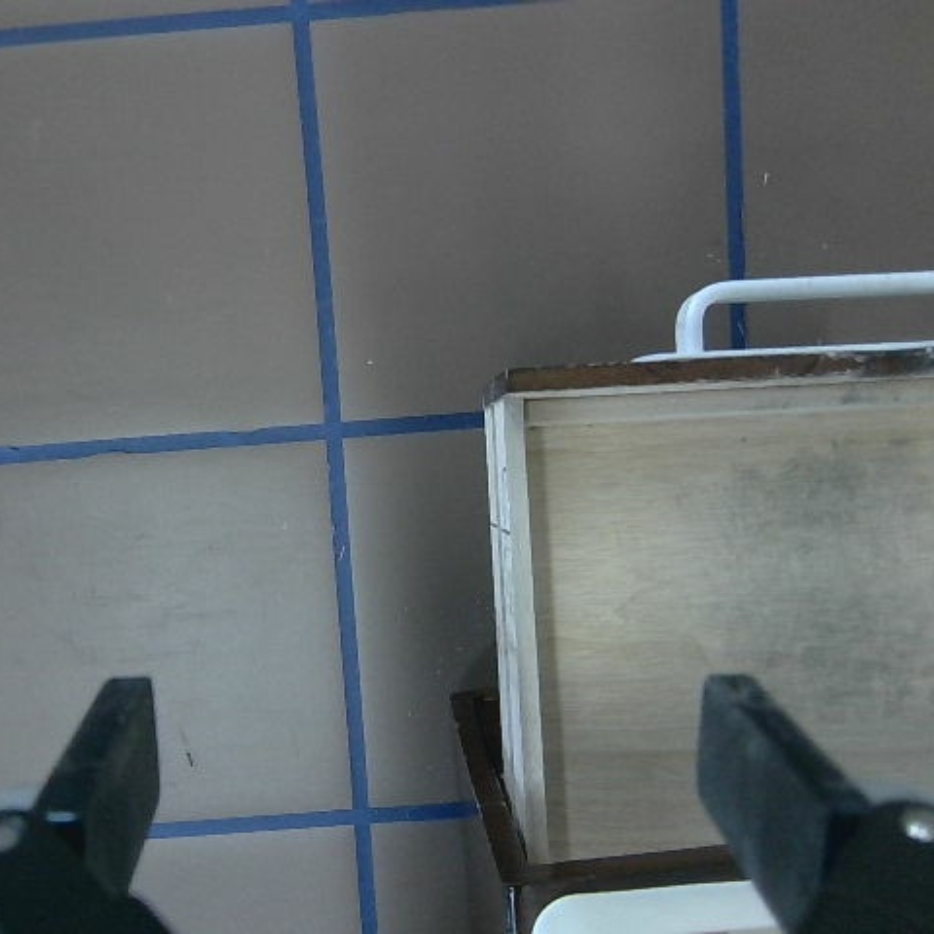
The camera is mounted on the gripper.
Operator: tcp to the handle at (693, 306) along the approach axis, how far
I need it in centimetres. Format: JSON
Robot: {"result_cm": 23.9}
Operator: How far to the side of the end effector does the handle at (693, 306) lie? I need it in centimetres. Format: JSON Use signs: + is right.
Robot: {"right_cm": 12.1}
